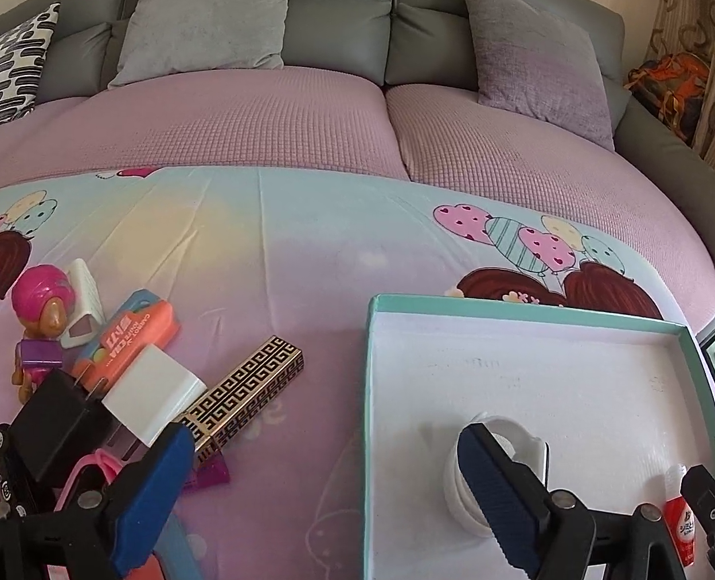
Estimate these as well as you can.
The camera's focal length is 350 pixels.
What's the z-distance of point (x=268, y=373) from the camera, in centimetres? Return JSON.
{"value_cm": 16.2}

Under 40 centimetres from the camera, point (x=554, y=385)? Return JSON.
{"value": true}

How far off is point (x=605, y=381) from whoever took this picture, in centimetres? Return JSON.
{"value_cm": 19.6}

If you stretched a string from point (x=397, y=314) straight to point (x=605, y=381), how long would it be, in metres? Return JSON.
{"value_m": 0.159}

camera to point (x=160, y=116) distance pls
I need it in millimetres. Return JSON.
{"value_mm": 415}

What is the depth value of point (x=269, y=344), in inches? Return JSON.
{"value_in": 7.0}

